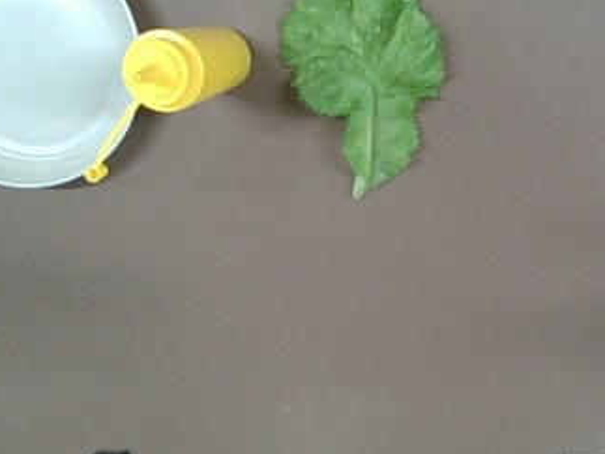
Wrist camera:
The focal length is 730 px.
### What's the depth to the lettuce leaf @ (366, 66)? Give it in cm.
53.1 centimetres

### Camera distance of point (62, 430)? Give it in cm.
68.1 centimetres

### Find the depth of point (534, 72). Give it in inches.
20.7 inches

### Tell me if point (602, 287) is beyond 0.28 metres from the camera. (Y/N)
Y

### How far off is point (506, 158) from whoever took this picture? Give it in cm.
54.8 centimetres

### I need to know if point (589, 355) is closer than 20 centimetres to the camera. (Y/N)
N

